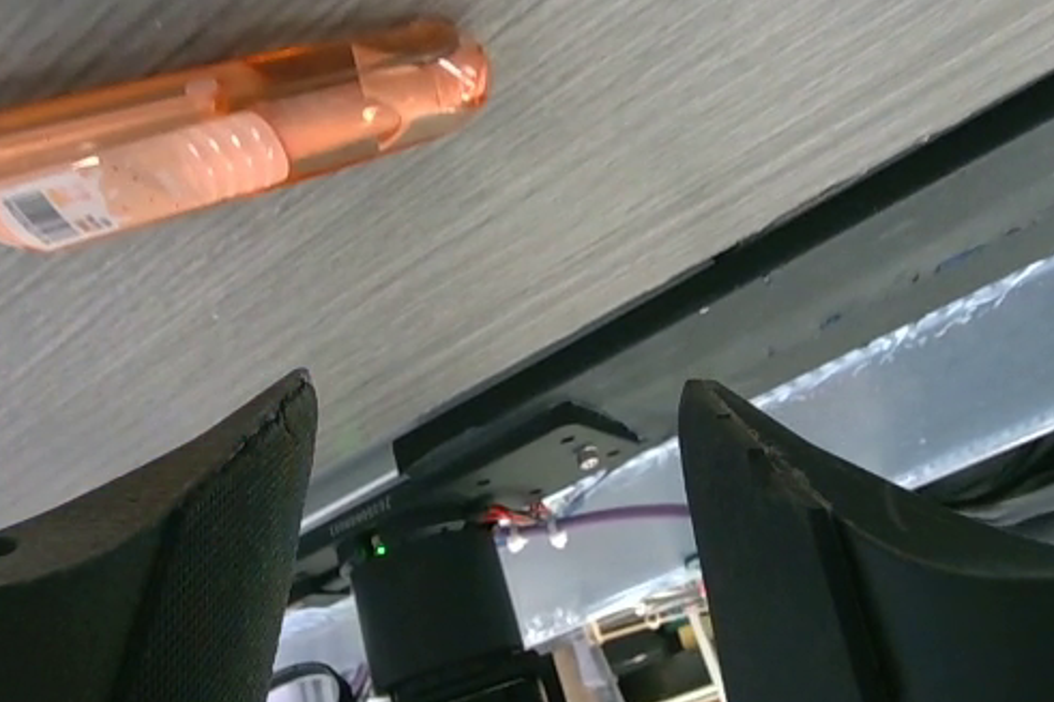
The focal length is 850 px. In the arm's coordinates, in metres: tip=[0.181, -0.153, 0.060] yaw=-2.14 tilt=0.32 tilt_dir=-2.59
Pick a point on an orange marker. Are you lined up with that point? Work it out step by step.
Orange marker: pixel (61, 172)
Spot straight below the gripper: (437, 167)
Offset right in the picture ≈ -0.060 m
Offset up in the picture ≈ 0.036 m
Picture right, in the arm's axes = (cos(yaw), sin(yaw)) = (cos(-2.14), sin(-2.14)) = (-0.539, -0.842)
Picture up, in the arm's axes = (-sin(yaw), cos(yaw)) = (0.842, -0.539)
Move = offset right × picture right + offset up × picture up = -0.060 × (-0.539, -0.842) + 0.036 × (0.842, -0.539) = (0.063, 0.031) m
Goal = tip + move = (0.181, -0.153) + (0.063, 0.031) = (0.244, -0.122) m
Distance to move = √(0.063² + 0.031²) = 0.070 m
Lined up (within 0.02 m)? 0.070 ≥ 0.02, so no
